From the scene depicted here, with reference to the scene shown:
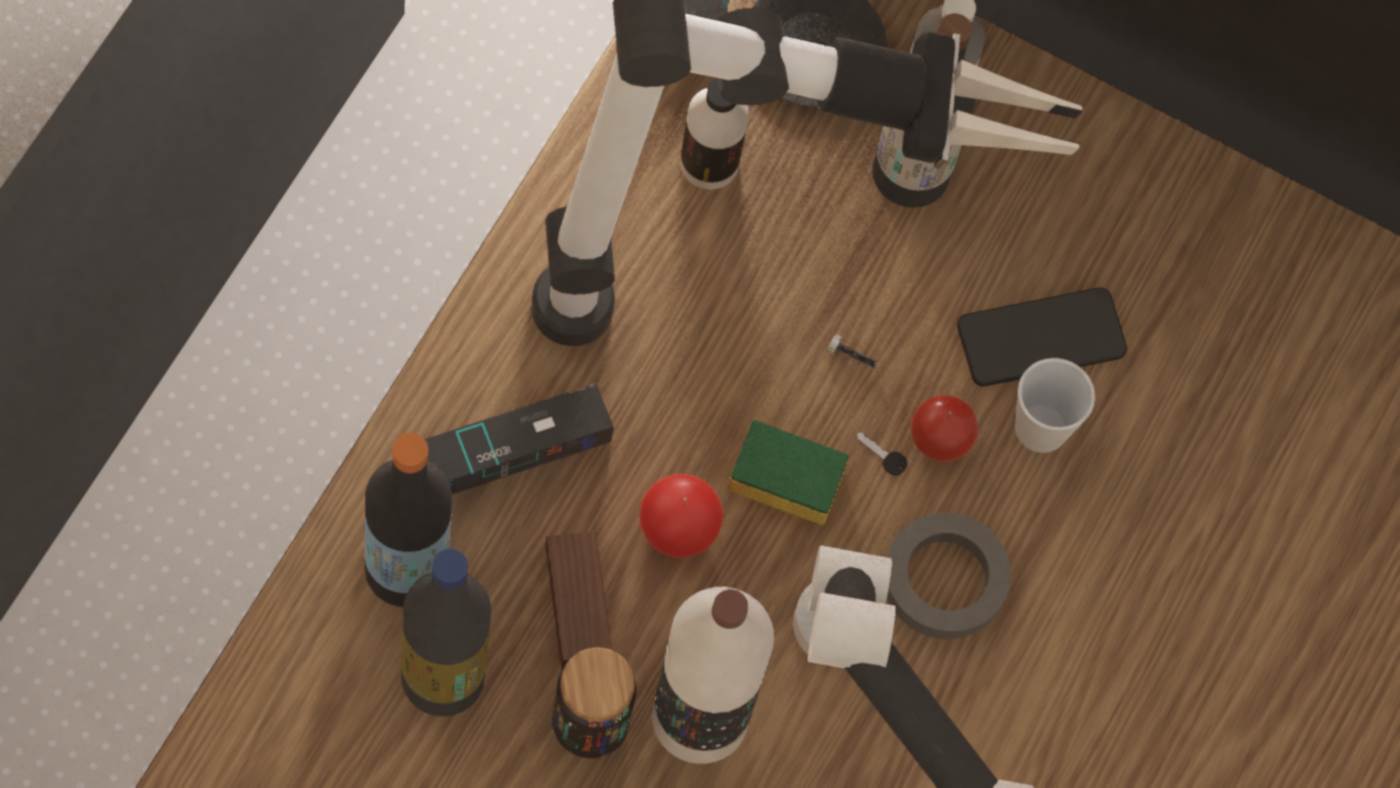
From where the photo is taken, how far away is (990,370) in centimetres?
364.0

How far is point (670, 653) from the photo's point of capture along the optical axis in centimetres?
329.6

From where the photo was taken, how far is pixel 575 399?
3.561m

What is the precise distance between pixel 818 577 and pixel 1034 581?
266mm

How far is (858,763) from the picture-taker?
11.457ft

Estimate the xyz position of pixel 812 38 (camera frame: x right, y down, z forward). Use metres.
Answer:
(0.110, -0.348, 3.762)

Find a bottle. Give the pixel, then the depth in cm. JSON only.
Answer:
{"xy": [445, 637], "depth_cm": 329.2}

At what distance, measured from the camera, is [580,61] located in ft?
14.673

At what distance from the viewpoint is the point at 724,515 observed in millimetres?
3572

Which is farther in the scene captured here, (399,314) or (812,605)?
(399,314)

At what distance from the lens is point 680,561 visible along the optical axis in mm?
3551

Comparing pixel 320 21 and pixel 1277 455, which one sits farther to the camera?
pixel 320 21

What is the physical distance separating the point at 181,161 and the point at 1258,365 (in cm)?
110.8

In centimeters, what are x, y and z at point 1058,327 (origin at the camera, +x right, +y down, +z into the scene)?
(34.1, -6.3, 366.3)

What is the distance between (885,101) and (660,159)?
1.492 feet

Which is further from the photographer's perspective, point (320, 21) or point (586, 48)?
point (586, 48)

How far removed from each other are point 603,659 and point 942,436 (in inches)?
16.04

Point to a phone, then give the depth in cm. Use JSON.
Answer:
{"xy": [1041, 335], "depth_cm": 365.8}

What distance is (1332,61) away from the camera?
3.618 m
